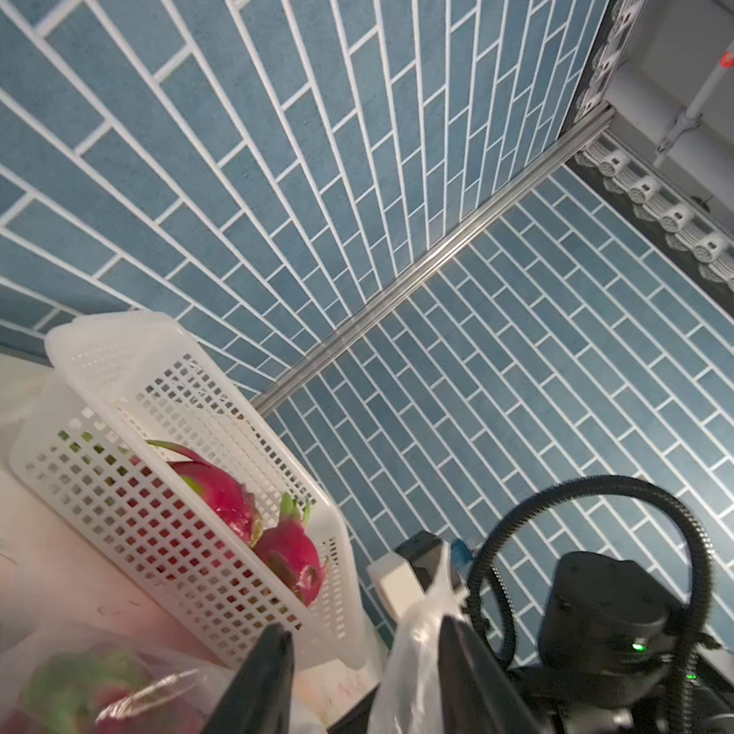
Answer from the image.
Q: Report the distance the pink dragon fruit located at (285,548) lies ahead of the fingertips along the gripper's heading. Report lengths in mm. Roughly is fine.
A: Approx. 230 mm.
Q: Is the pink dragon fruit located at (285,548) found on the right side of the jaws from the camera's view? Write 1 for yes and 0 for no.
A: 0
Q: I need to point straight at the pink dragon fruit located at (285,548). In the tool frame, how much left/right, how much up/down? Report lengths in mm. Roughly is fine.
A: Left by 76 mm and down by 219 mm.
